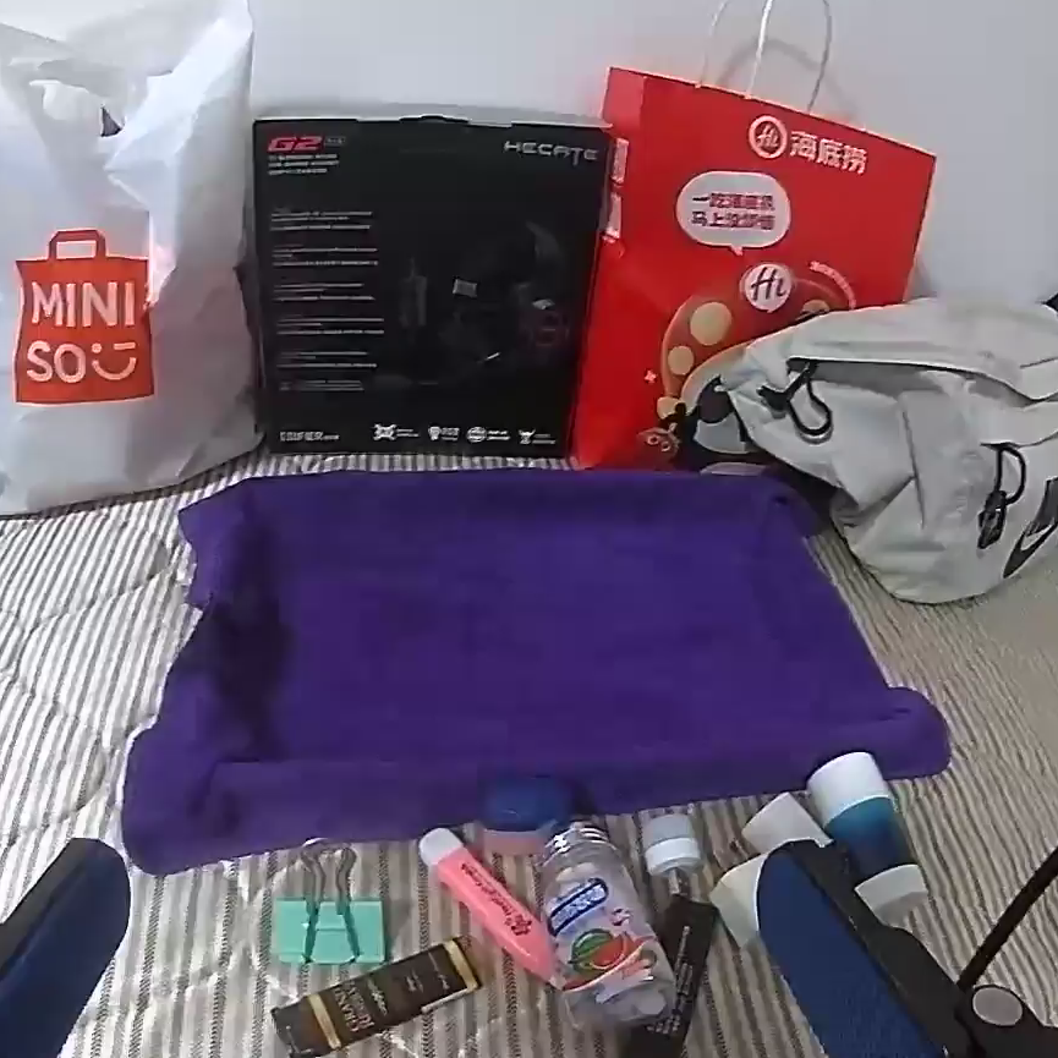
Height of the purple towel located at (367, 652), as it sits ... 1.7 inches.
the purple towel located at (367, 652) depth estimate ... 14.9 inches.
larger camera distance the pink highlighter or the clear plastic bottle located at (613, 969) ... The pink highlighter.
